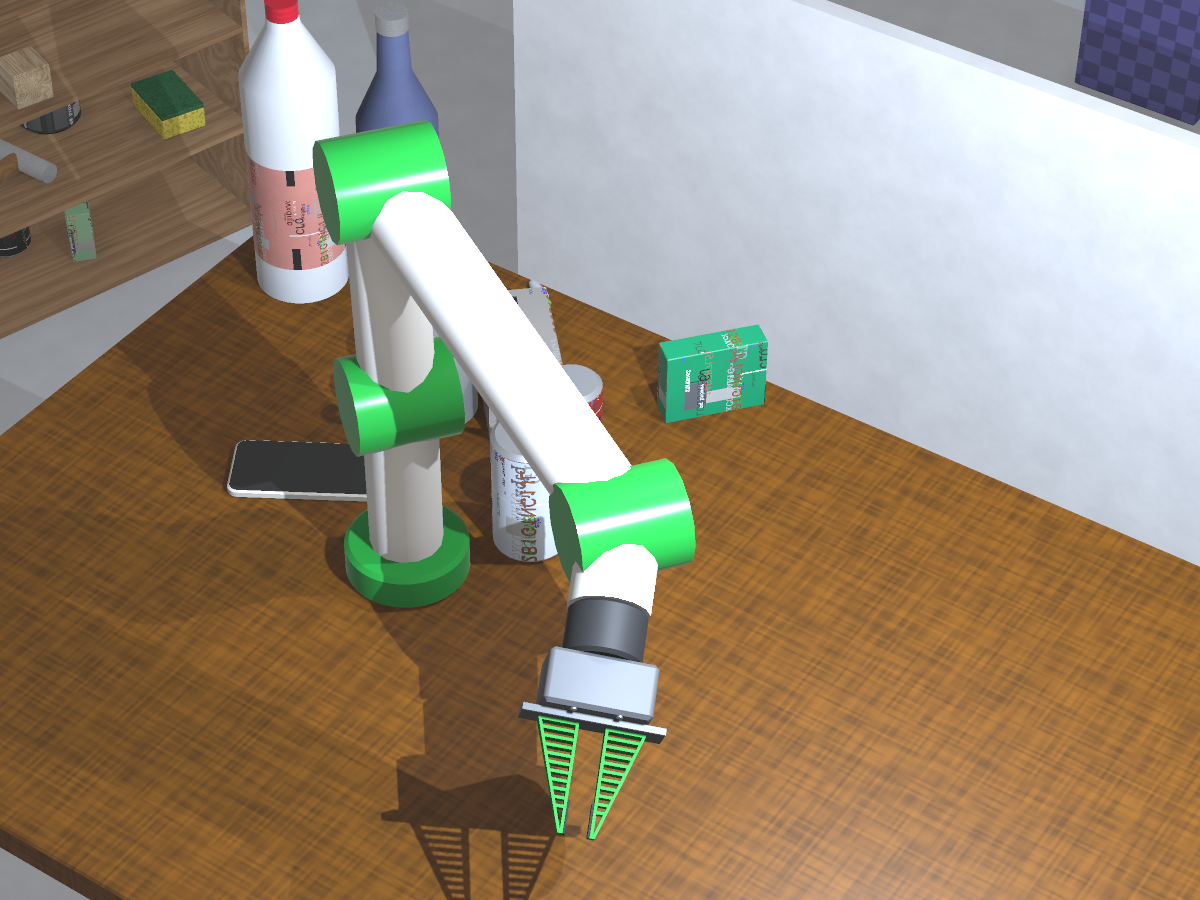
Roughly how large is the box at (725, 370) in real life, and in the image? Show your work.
Actual size ≈ 10.1 cm
Endpoints: (658, 383), (766, 363)
Size in pixels = √((766 - 658)² + (383 - 363)²) = 110 px
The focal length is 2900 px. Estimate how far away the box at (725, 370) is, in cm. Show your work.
Distance from the camera = focal length × actual size / size in pixels = 2900 × 10.1 / 110 = 266.3 cm
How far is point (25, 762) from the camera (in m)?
2.31
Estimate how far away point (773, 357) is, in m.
3.19
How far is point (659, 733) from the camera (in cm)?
209.7
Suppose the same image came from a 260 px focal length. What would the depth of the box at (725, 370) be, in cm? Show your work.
Distance from the camera = focal length × actual size / size in pixels = 260 × 10.1 / 110 = 23.9 cm
